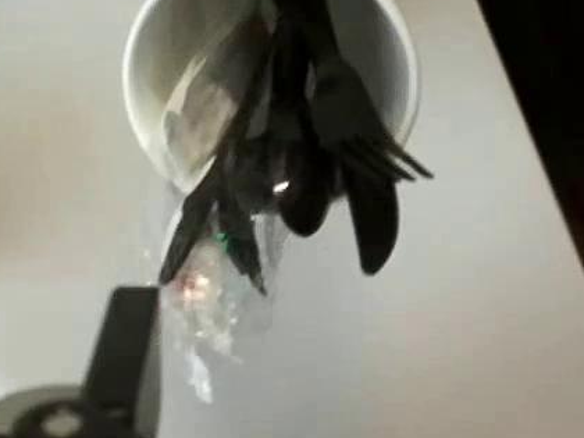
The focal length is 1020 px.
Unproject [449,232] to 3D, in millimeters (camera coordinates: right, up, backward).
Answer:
(68, -6, -449)

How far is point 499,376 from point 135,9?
0.238 meters

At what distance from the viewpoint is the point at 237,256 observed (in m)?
0.306

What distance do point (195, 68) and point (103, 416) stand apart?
0.222 metres

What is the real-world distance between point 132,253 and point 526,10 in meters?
0.910

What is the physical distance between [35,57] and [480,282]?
21.6 cm

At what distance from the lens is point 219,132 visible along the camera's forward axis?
31.5 cm

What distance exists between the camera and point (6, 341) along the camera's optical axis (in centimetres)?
47.8

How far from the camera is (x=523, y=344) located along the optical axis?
475mm

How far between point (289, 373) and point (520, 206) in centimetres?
13.3

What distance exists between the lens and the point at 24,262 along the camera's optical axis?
457 mm

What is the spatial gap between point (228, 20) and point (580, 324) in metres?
0.227

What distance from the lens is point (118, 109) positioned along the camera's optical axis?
422 millimetres

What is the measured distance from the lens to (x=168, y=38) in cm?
31.4

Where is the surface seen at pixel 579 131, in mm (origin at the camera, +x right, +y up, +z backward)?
(252, 77, -915)

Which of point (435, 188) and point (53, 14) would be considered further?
point (435, 188)

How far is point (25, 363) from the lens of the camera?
1.588ft

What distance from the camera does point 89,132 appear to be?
0.427m

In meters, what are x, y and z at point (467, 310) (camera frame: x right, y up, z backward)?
(0.079, -0.042, -0.467)
